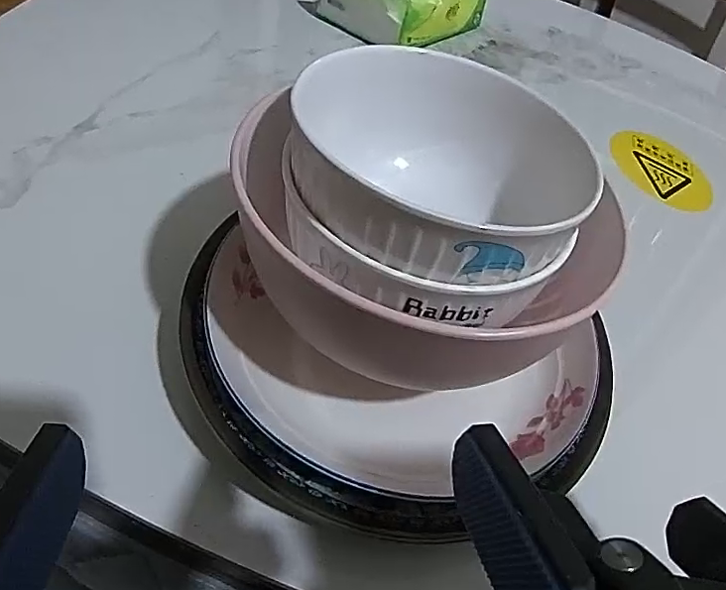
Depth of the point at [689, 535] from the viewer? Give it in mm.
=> 134 mm
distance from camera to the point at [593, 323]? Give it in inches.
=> 10.6 in
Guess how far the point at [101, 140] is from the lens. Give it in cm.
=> 35.7 cm
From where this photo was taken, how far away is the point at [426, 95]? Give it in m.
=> 0.248 m
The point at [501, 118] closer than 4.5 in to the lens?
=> No
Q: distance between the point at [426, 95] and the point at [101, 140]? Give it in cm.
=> 22.3 cm
